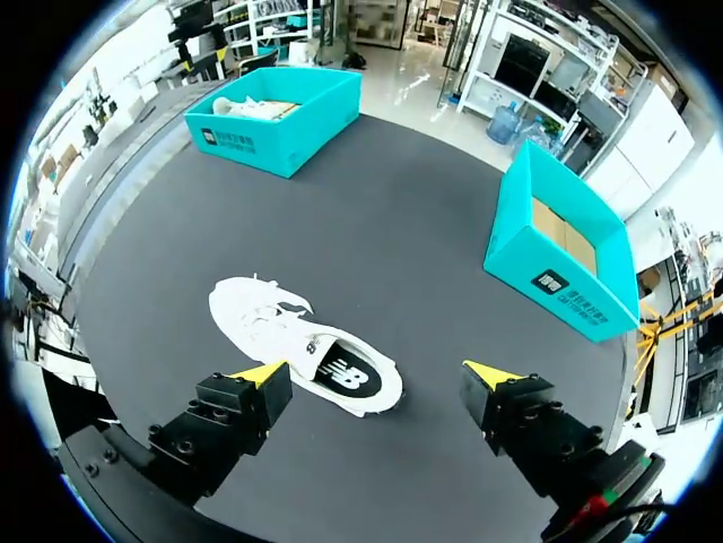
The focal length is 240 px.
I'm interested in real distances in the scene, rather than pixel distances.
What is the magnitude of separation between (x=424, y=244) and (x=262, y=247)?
0.914 ft

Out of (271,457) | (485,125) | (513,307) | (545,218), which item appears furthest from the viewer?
(485,125)

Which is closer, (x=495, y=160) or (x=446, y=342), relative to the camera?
(x=446, y=342)

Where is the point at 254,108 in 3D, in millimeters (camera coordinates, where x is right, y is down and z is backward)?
(-286, -400, -394)

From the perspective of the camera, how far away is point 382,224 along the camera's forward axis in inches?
16.13

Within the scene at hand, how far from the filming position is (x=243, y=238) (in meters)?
0.37

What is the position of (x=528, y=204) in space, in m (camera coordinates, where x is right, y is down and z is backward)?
(0.225, -0.111, -0.290)

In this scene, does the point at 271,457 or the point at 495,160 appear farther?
the point at 495,160

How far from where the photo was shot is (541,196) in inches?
18.79

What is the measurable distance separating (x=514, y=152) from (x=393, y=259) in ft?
7.43

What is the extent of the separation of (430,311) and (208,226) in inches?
17.45

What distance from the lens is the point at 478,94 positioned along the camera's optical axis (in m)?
2.07

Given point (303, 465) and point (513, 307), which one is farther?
point (513, 307)

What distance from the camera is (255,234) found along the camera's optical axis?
37.8 cm

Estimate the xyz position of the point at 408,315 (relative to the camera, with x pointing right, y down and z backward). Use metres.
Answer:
(0.047, 0.054, -0.352)

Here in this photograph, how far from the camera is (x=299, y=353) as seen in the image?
0.753 feet

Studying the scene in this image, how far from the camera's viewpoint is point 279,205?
0.41 meters

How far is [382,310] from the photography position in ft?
1.15

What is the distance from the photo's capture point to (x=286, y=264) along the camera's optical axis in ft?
1.19

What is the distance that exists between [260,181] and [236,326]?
324 millimetres

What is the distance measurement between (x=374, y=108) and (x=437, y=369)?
2409 millimetres

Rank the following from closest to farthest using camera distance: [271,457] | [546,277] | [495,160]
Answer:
[271,457]
[546,277]
[495,160]

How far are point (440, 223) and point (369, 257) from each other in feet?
0.50
